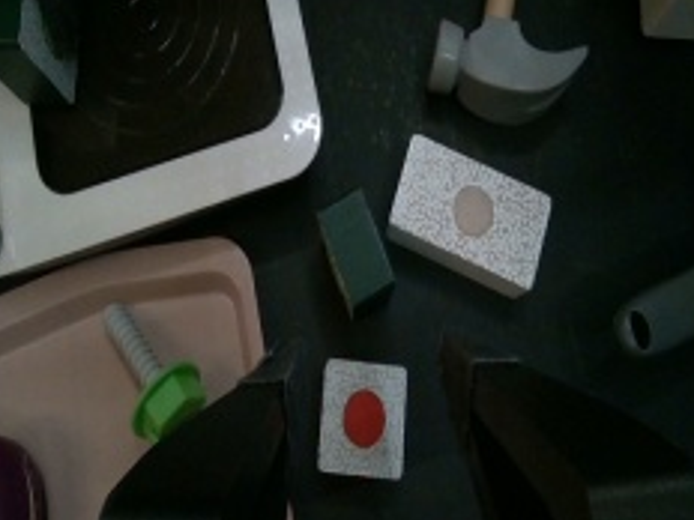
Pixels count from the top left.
Input: Hey, how wide's the small green block at <354, 249>? (Unit: inches) Format: JSON
Output: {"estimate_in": 0.8}
Input: Any idea how far the small green block at <354, 249> is from the toy hammer at <510, 55>? (Unit: inches) Format: JSON
Output: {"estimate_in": 3.9}
Input: i need the depth for the speckled white tile at <474, 213>
(Unit: inches) Format: JSON
Output: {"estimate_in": 8.0}
